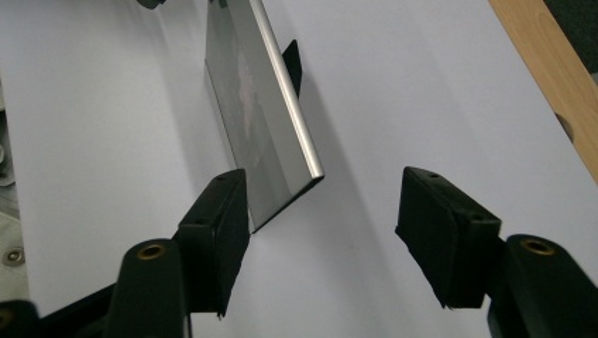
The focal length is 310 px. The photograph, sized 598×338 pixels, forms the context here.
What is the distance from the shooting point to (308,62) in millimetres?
305

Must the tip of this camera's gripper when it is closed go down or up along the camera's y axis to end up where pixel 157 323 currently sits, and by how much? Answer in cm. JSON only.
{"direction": "down", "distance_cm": 1.8}

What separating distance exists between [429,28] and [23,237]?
427mm

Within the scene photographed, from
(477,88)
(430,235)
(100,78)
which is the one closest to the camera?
(430,235)

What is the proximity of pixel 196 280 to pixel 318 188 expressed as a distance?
0.210 m

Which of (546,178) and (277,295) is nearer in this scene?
(277,295)

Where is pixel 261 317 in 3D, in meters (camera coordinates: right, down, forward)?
(-0.030, 0.121, 0.248)

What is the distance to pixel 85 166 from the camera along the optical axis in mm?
261

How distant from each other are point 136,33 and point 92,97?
0.076 metres

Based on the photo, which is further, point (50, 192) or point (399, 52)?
point (399, 52)

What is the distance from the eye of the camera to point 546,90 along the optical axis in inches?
13.51

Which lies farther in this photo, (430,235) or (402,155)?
(402,155)

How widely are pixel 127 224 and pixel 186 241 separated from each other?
0.726ft

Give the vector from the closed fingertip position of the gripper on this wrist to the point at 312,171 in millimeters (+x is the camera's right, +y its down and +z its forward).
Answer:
(-4, -6, 7)

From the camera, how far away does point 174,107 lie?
28.2cm

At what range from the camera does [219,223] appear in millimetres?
72

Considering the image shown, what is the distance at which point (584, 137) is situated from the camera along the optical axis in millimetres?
331

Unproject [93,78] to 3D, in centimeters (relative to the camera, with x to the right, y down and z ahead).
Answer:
(-18.9, -8.4, 28.1)

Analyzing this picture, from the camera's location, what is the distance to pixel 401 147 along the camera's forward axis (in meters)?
0.294

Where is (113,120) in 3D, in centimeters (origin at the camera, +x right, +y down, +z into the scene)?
(-16.6, -4.3, 27.3)

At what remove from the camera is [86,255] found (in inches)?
9.65

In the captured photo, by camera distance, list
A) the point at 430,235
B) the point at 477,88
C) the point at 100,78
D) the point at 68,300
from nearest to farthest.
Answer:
the point at 430,235, the point at 68,300, the point at 100,78, the point at 477,88

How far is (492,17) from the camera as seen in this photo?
0.343 m

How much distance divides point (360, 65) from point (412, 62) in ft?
0.186

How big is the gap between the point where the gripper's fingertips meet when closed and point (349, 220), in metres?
0.169

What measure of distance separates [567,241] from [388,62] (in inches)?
9.57

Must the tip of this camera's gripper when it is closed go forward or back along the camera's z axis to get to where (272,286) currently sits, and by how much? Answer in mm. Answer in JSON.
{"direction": "forward", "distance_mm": 141}
